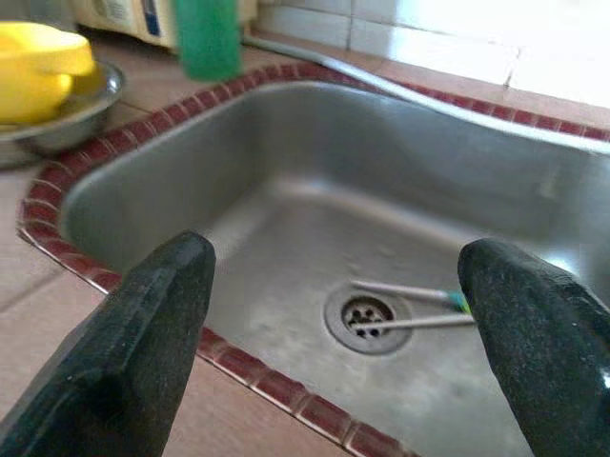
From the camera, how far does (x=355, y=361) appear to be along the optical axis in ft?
1.064

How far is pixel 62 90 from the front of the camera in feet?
0.861

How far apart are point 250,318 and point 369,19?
1.148 feet

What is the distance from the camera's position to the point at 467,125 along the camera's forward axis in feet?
1.157

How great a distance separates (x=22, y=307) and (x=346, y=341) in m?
0.246

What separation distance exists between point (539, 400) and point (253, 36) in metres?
0.496

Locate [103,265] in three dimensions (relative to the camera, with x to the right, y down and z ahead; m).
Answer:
(-0.098, 0.020, 0.186)

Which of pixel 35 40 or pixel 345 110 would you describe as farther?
pixel 345 110

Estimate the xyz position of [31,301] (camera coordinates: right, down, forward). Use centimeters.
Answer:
(-11.7, 3.3, 16.4)

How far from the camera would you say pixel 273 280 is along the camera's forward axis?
0.383m

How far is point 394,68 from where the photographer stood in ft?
1.374

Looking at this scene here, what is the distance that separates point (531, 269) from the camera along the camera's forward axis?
7.6 cm

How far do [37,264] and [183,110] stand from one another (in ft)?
0.612

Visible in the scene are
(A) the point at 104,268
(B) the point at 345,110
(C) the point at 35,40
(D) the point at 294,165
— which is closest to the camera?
(A) the point at 104,268

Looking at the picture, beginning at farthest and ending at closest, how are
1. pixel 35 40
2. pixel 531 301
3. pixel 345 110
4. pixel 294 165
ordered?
pixel 294 165
pixel 345 110
pixel 35 40
pixel 531 301

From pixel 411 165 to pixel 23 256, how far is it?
13.43 inches

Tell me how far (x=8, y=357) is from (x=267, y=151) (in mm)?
320

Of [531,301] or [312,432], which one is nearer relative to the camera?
[531,301]

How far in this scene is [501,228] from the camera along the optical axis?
1.289 ft

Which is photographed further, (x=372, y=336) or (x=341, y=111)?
(x=341, y=111)

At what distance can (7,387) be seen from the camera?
0.136m

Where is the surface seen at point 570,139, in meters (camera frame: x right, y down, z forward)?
(0.220, -0.070, 0.315)

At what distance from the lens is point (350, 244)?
423mm
